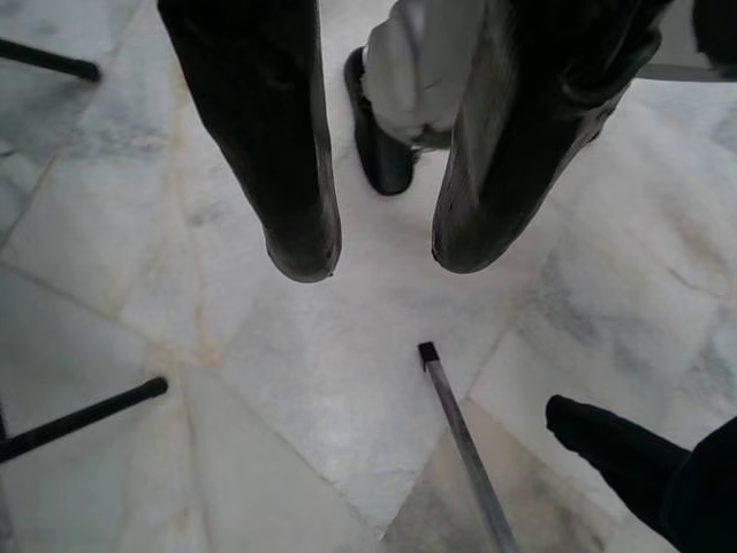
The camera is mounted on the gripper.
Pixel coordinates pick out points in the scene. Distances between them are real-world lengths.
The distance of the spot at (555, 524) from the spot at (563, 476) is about 7.1 cm.
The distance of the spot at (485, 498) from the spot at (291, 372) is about 28.8 cm.
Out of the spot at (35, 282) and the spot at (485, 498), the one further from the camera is the spot at (35, 282).
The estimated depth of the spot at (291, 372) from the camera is 60.4 cm.
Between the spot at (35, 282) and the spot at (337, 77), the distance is 47.3 cm.
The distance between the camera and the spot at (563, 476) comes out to 64.1 cm.
